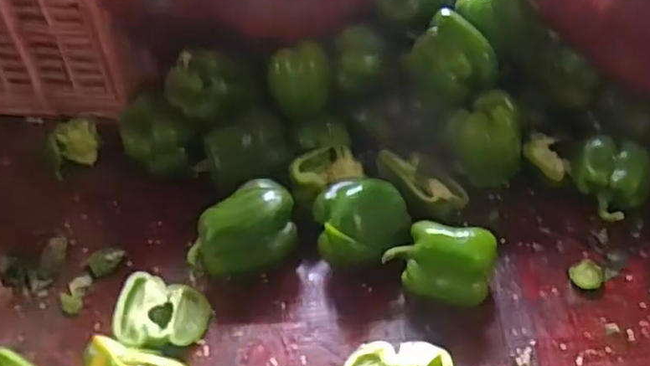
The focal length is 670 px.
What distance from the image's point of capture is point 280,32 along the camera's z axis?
2.530 ft

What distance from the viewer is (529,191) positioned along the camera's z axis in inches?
29.05

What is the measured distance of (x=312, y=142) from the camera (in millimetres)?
745

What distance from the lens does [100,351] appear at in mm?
538

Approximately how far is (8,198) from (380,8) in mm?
442

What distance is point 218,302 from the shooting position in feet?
2.099

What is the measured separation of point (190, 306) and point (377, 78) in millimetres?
322

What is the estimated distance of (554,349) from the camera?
575 mm

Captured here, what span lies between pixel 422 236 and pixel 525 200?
192mm

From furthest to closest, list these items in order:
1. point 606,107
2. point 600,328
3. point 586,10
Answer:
point 606,107 > point 586,10 > point 600,328

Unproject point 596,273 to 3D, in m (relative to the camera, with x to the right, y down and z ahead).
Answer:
(0.267, 0.089, 0.626)

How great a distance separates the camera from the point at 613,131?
729mm

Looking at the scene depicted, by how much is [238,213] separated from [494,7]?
339 millimetres

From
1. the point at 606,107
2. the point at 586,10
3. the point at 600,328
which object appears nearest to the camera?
the point at 600,328

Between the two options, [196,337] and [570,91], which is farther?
[570,91]

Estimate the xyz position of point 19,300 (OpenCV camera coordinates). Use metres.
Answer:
(-0.270, 0.107, 0.651)

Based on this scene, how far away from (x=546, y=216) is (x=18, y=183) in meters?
0.576

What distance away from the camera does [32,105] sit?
85.2cm

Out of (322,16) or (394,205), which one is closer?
(394,205)

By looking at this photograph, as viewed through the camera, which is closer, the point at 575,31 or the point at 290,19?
the point at 575,31

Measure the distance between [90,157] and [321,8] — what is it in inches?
12.13

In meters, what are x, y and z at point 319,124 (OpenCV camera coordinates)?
(-0.003, -0.064, 0.748)

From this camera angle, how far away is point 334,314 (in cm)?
62.8
